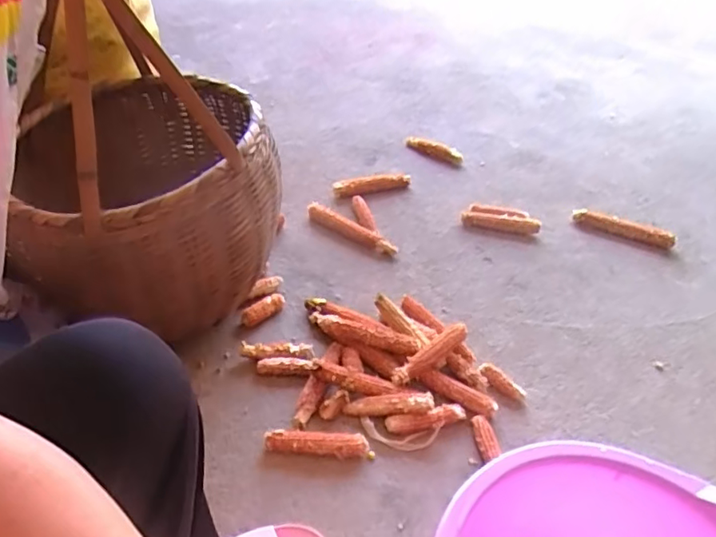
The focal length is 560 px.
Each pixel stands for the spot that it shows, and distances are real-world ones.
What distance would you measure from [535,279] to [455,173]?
1.200ft

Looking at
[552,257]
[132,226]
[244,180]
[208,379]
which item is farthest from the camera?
[552,257]

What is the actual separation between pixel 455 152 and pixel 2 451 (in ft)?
4.097

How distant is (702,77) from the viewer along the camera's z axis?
188.5 cm

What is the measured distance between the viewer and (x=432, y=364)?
34.84 inches

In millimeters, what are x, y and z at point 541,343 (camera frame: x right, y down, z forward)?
(310, 127, 990)

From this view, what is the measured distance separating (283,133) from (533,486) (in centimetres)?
99.8

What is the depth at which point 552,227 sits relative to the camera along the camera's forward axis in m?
1.231

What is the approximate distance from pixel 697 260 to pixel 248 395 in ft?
3.107

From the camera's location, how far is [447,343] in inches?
35.57

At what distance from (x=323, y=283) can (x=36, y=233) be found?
1.672 feet

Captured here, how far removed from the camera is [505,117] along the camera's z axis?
1.585 m

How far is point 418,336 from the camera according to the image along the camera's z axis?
91.2 centimetres

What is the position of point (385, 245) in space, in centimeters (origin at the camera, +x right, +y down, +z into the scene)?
(5.2, -4.4, 109.5)

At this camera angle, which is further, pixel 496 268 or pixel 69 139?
pixel 496 268

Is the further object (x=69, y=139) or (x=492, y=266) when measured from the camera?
(x=492, y=266)

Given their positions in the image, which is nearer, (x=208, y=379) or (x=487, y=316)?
(x=208, y=379)

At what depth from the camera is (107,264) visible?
0.657 metres

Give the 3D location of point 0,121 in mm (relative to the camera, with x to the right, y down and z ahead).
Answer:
(-313, -129, 471)

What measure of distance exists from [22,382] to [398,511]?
1.804 feet

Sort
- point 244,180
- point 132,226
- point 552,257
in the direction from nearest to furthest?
point 132,226 < point 244,180 < point 552,257

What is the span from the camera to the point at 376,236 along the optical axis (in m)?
1.102

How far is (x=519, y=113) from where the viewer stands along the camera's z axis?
1.622 m
